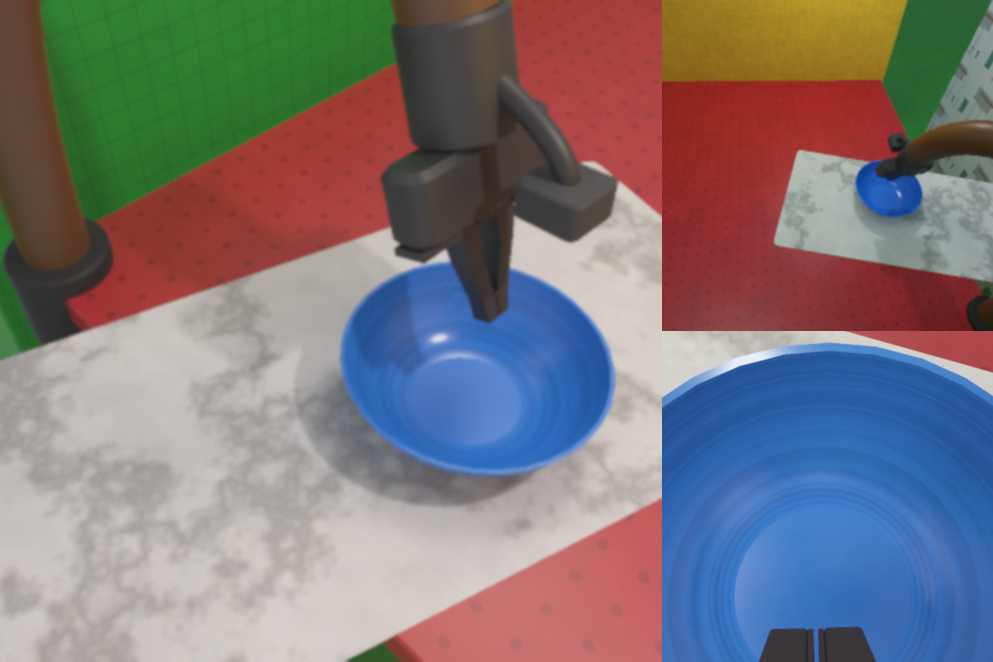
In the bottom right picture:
Give the depth of the bowl near (814, 528) relative to the camera.
1) 96 millimeters
2) 183 millimeters

2)

Give the depth of point (972, 501) relative to the camera.
1) 323 millimeters
2) 168 millimeters

2)

Give the depth of point (860, 439) relative to the camera.
1) 101 millimeters
2) 35 millimeters
3) 59 millimeters
4) 171 millimeters

4)

